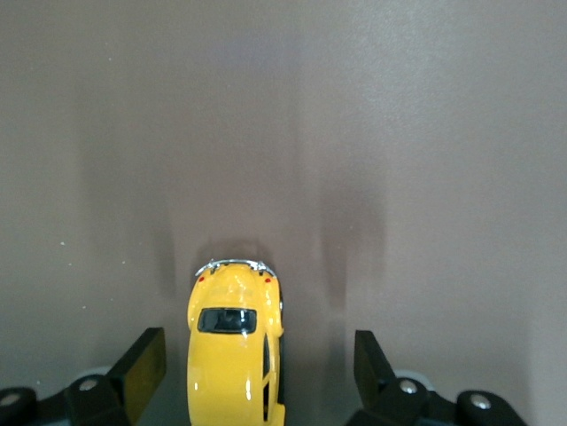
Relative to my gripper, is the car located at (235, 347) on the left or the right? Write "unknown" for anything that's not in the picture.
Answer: Left.
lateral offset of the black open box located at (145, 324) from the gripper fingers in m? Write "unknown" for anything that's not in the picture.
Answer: unknown
